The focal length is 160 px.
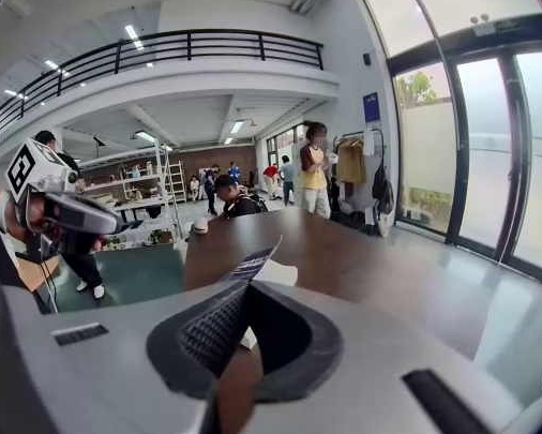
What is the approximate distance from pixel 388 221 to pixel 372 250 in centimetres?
227.3

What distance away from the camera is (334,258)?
0.59 m

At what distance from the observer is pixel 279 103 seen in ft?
11.70

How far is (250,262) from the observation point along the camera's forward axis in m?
0.50

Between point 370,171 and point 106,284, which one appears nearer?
point 106,284

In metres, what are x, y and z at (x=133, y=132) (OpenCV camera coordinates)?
(-4.040, -2.488, 3.373)

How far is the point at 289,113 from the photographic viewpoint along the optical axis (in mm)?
4213

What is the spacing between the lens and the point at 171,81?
5.441ft

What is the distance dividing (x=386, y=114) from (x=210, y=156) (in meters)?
5.10

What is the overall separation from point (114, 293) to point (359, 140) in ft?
13.00

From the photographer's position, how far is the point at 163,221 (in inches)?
100.31

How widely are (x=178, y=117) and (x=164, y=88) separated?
6.536 feet

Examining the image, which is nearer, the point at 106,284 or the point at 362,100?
the point at 106,284

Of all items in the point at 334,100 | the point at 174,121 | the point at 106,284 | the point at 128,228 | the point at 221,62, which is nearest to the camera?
the point at 106,284

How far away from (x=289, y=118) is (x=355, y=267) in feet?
15.95

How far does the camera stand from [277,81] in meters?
2.21

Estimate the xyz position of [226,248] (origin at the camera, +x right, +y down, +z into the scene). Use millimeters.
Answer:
(-194, 140, 694)

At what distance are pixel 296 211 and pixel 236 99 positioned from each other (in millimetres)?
2751

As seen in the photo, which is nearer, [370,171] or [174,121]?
[370,171]

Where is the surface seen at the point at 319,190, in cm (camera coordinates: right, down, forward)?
(60.8, -32.5, 197.2)

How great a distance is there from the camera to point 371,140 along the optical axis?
6.991 ft

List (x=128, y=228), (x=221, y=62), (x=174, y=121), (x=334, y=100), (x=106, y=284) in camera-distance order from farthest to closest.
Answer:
(x=174, y=121) → (x=334, y=100) → (x=128, y=228) → (x=221, y=62) → (x=106, y=284)

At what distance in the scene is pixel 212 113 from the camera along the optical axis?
140.52 inches
